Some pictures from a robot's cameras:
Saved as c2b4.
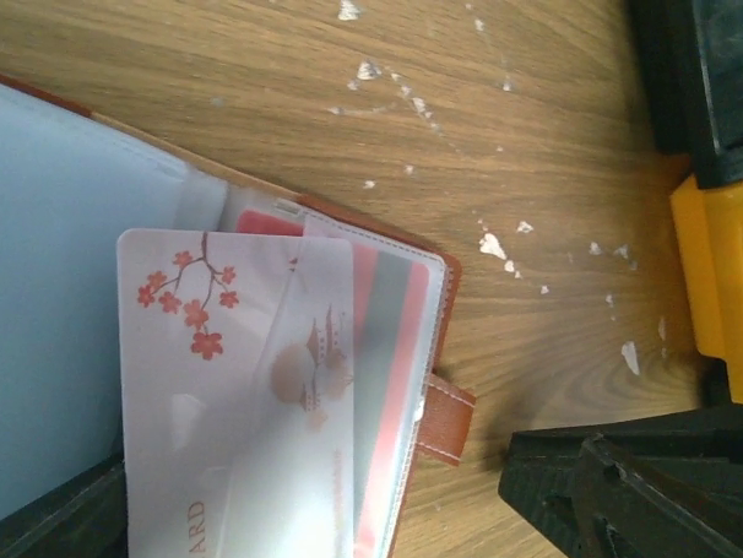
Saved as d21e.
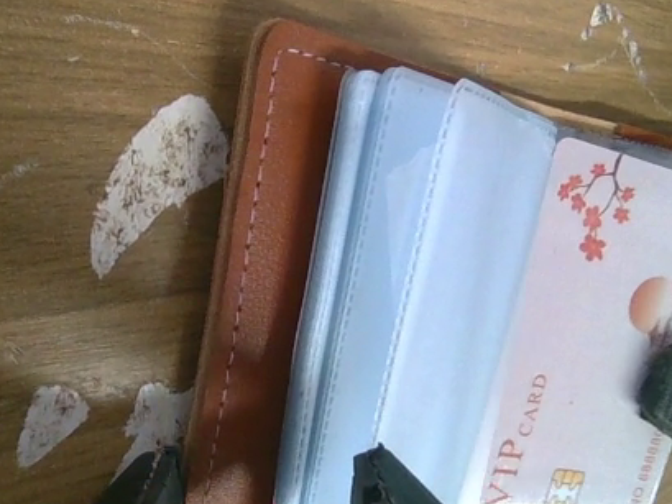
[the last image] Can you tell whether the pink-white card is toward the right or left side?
Right

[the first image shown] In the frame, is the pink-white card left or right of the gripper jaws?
Left

